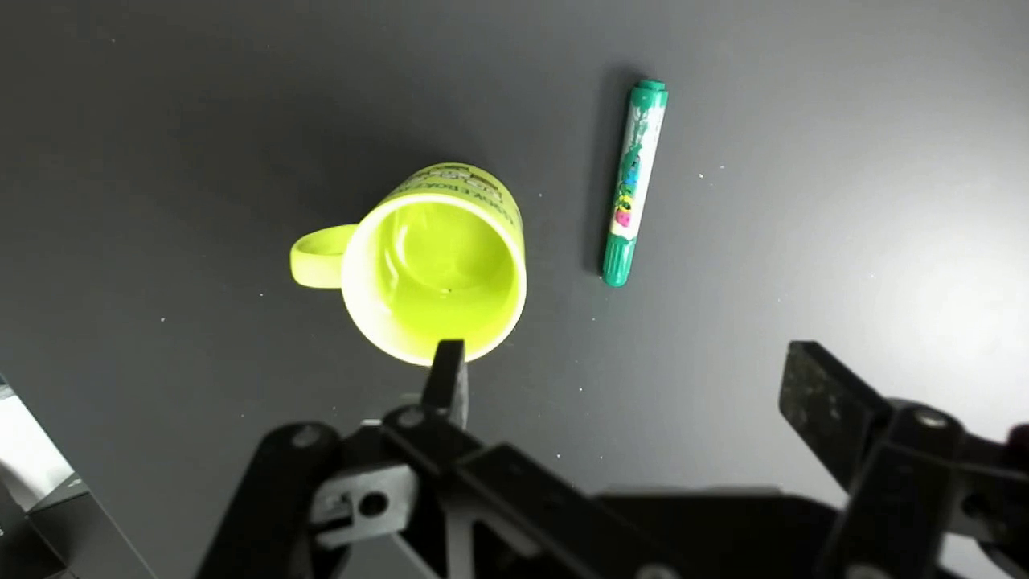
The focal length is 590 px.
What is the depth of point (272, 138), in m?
0.34
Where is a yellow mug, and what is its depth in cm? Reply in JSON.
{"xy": [423, 264], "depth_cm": 36.5}
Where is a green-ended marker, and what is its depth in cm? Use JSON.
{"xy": [648, 97], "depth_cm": 31.5}
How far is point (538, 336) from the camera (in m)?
0.39
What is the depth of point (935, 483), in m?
0.09
